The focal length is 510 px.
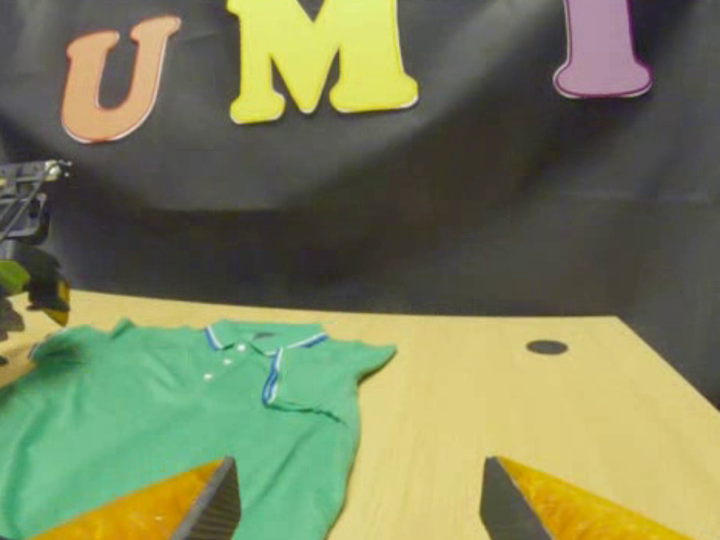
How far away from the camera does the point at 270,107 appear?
0.800 metres

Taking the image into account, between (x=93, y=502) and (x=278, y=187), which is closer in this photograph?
(x=93, y=502)

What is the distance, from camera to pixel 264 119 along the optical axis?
0.808m

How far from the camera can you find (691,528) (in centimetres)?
22.7

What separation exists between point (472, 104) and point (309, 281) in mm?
433

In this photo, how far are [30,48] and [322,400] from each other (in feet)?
3.892

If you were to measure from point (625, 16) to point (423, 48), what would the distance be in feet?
1.058

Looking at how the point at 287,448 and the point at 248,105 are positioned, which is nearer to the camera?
the point at 287,448

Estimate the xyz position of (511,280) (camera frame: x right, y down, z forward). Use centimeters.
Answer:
(23.7, 1.9, 75.0)

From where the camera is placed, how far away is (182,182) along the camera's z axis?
86.5 cm

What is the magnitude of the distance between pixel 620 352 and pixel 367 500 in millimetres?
410

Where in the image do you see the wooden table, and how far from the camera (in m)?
(609, 425), 0.389 m

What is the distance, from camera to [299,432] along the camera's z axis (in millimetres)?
409

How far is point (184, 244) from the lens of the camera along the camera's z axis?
89.8 cm

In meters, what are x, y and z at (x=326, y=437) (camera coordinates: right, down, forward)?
(-0.029, 0.163, 0.401)

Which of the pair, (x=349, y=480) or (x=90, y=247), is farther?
(x=90, y=247)

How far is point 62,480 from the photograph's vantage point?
0.300m

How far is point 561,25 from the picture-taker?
0.594 meters

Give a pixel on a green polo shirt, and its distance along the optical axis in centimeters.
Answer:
(116, 425), 40.3 centimeters
